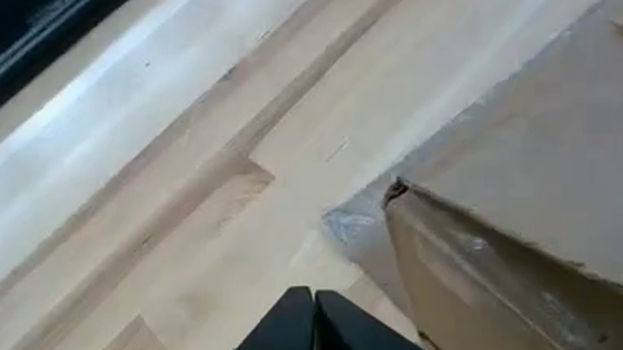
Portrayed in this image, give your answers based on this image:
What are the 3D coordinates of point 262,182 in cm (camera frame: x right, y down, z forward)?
(-2.8, 0.5, 29.6)

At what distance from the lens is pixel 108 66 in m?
0.384

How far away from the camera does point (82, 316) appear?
0.265 meters

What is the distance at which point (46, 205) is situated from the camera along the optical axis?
31.5 cm

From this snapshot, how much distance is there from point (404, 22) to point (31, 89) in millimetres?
275

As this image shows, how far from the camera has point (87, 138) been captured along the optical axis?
344 mm

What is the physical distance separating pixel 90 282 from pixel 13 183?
0.108m

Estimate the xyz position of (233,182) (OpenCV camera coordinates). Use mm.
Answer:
(-45, 5, 300)

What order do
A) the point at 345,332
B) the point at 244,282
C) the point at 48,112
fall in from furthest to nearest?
the point at 48,112, the point at 244,282, the point at 345,332

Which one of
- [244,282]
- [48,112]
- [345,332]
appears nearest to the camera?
[345,332]

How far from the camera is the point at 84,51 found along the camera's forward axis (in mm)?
401

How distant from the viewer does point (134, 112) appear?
350mm

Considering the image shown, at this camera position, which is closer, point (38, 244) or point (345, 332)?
point (345, 332)

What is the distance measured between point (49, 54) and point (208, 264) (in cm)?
25.1

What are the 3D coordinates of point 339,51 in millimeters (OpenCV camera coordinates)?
(16, -77, 344)

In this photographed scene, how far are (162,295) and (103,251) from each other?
50 mm

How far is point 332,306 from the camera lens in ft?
0.301

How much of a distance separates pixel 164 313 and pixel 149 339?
1.5 cm

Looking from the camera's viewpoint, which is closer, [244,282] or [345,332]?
[345,332]

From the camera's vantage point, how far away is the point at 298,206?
284 mm

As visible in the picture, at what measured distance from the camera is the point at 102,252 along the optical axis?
11.28 inches

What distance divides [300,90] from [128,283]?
0.505 feet

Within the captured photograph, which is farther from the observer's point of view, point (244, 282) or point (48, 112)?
point (48, 112)
